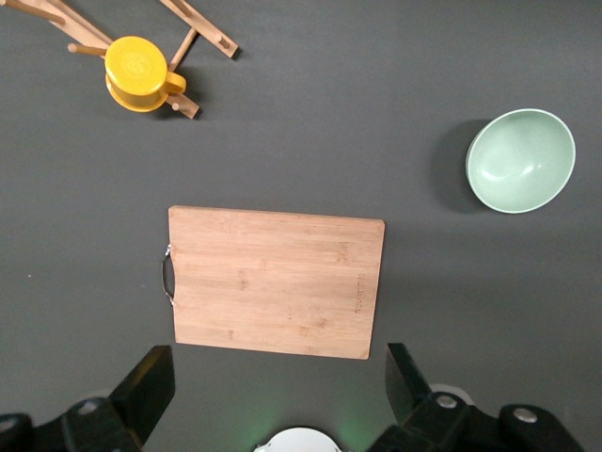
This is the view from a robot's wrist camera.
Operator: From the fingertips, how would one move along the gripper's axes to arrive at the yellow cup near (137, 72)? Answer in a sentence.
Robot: For the jaws to reach the yellow cup near (137, 72), they need to travel 0.184 meters left, 0.223 meters up and 0.278 meters forward.
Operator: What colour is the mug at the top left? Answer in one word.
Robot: Yellow
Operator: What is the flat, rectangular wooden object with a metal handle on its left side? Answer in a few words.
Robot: A wooden cutting board
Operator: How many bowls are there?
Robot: There is one bowl.
